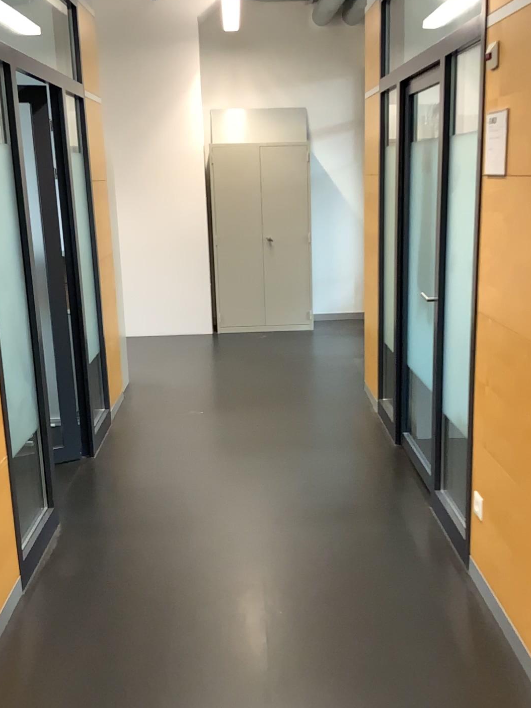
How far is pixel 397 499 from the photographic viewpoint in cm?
398

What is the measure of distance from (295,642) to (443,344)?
1.53 metres

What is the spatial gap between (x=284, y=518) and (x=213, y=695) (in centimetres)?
133

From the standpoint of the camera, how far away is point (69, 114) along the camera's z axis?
439 cm

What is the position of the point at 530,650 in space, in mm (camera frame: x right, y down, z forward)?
(840, 942, 2543)

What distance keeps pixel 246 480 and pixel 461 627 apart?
5.46ft

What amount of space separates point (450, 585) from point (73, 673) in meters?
1.44

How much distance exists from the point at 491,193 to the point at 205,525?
6.48 ft

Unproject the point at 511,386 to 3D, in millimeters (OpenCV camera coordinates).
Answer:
(821, 108, 2676)

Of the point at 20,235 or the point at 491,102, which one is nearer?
the point at 491,102

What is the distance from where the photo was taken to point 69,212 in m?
4.40

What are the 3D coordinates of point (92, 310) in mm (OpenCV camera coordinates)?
(-1021, -255, 4769)

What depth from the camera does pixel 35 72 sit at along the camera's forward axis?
3.79 metres

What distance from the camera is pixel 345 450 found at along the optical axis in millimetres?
4691

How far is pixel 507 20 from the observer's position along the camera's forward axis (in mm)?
2539

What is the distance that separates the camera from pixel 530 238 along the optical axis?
244 cm

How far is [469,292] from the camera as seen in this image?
3131 mm

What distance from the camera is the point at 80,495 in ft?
13.6

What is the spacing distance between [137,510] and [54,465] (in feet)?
2.64
